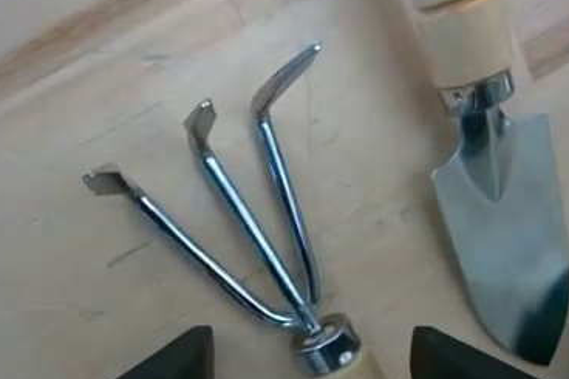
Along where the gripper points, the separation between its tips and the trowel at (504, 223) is 1.1 in.
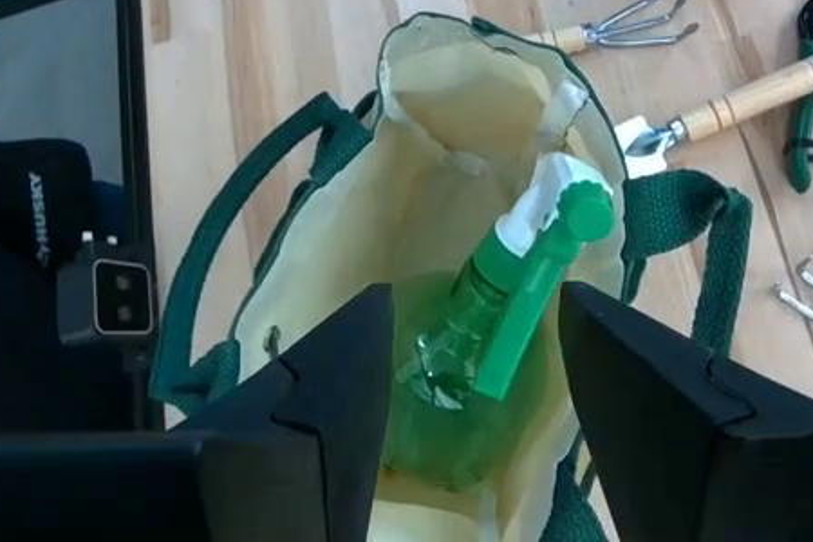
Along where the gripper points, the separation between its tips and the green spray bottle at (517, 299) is 2.6 in.
